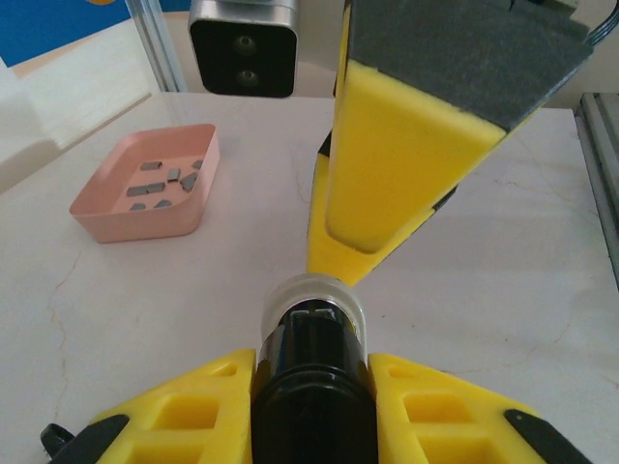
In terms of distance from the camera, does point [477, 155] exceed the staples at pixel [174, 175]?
No

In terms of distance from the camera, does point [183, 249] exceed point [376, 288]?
Yes

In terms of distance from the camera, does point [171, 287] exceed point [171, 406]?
Yes

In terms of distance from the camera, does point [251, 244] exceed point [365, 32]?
Yes

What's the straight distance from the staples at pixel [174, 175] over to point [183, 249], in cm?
The straight-line distance between the staples at pixel [174, 175] and point [183, 249] is 14.1 centimeters.

